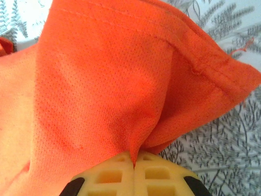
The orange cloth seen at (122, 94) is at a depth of 81 mm.
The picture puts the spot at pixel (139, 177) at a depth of 63 mm.
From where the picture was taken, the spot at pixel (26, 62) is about 107 mm away.
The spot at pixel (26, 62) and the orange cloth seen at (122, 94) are 75 mm apart.
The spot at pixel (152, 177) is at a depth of 72 mm.
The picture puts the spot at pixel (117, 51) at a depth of 75 mm.
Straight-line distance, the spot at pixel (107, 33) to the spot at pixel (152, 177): 70 mm.
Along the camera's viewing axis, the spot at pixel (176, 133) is 84 mm out.
